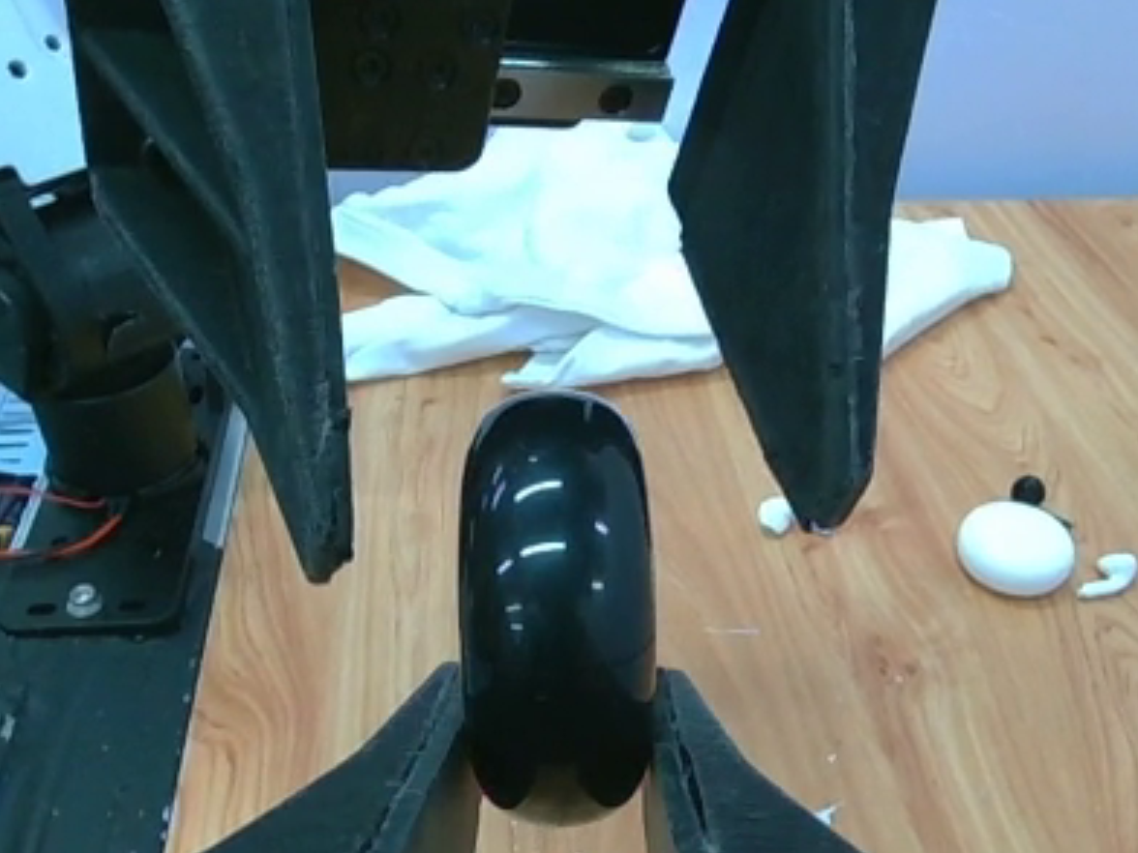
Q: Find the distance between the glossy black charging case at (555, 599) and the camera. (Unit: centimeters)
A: 11.2cm.
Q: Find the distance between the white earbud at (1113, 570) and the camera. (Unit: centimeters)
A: 49.0cm.
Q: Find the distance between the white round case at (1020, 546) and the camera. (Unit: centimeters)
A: 47.9cm.
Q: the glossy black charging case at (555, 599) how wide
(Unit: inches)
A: 0.8in.
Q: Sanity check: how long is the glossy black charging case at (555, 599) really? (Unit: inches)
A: 1.8in.
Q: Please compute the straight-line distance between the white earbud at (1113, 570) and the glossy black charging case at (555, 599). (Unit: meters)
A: 0.439m.
